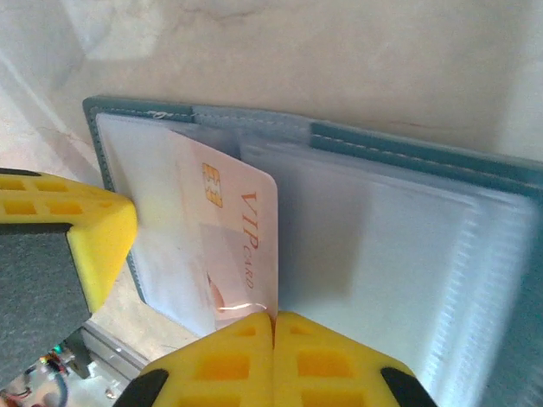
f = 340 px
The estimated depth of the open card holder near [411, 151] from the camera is 7.5 centimeters.
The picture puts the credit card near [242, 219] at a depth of 9.8 centimeters.
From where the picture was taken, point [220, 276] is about 11.7 centimeters away.
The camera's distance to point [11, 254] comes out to 8.8 centimeters.
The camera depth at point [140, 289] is 16.8 centimeters.
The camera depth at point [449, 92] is 6.8 centimeters.
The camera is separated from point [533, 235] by 6.7 centimeters.
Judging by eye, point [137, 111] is 11.7 centimeters from the camera.
